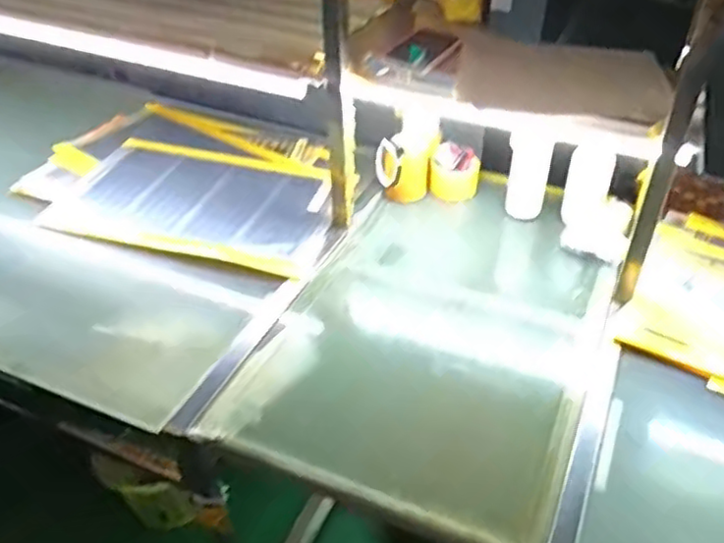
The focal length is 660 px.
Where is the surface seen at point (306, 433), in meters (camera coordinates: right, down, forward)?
(-0.086, 0.251, 1.040)

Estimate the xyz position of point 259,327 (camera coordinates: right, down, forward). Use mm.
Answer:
(-152, 84, 1011)

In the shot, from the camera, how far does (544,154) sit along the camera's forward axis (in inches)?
47.58

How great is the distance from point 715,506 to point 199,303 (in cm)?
86.2

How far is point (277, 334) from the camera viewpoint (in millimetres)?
996

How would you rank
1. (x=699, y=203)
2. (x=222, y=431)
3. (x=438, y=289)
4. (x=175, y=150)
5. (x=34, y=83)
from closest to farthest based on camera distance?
(x=222, y=431), (x=438, y=289), (x=175, y=150), (x=34, y=83), (x=699, y=203)

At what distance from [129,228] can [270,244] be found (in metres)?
0.245

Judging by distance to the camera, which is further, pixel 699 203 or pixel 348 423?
pixel 699 203

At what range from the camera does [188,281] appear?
1.178 meters

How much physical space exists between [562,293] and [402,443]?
369 millimetres

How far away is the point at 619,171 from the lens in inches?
46.17

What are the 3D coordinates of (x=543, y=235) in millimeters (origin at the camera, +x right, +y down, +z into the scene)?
(333, -67, 1200)

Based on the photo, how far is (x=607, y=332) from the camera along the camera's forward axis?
3.305 feet

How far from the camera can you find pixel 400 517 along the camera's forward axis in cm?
79.7

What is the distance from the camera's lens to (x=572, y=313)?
1.054 m

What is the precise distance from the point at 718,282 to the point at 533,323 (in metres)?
0.300

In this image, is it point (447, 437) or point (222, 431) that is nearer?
point (222, 431)

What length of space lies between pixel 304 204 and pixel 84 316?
423 millimetres

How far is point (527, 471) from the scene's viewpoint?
3.293 ft

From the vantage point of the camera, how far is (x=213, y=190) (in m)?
1.252

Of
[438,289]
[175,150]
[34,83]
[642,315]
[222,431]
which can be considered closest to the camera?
[222,431]

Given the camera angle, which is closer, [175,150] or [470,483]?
[470,483]

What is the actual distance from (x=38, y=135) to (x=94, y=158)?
386 mm
